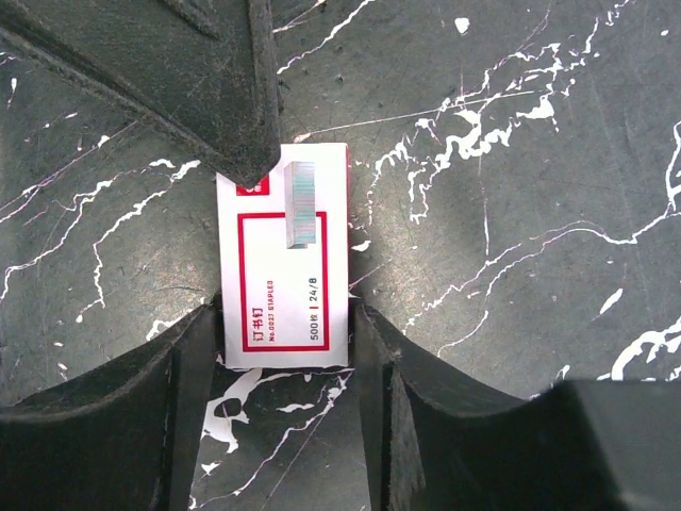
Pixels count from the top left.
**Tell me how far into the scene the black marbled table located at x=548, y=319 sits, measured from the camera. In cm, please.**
approximately 15.9 cm

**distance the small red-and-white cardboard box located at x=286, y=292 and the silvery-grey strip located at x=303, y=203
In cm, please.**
approximately 2.7 cm

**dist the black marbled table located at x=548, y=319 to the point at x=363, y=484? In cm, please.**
approximately 8.5 cm

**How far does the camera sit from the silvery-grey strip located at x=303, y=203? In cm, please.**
approximately 13.8 cm

